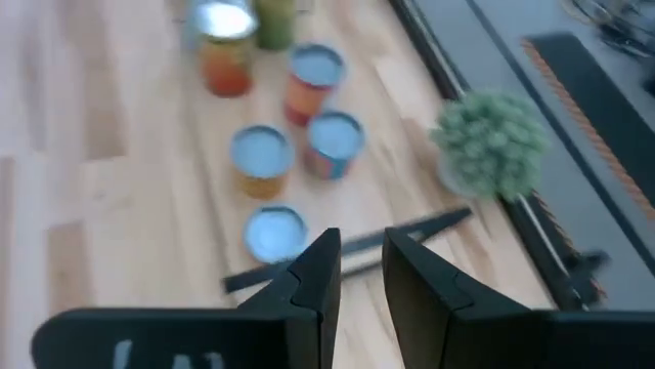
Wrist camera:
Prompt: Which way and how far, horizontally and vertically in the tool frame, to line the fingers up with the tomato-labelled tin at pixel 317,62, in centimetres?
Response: Left: 3.1 cm, then up: 5.7 cm

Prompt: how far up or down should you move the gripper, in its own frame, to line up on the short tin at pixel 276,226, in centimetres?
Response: Down: 10.8 cm

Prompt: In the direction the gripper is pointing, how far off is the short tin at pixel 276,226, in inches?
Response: 8.5 in

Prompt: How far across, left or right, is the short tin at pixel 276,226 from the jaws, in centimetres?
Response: Left: 7.3 cm

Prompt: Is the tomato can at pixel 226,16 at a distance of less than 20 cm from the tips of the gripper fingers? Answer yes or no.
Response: No

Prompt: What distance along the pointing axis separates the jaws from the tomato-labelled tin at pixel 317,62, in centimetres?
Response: 30.9 cm

